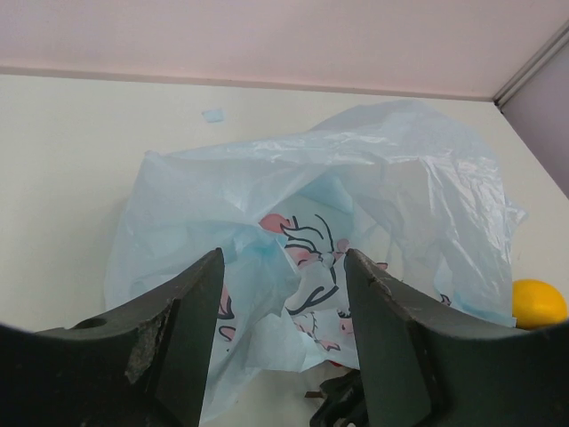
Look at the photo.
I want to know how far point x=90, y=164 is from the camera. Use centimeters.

44.8cm

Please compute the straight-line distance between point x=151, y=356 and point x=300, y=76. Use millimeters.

673mm

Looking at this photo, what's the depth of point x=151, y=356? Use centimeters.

7.1cm

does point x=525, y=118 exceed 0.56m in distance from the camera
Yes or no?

yes

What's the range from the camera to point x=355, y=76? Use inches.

27.7in

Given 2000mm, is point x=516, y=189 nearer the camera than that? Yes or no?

yes

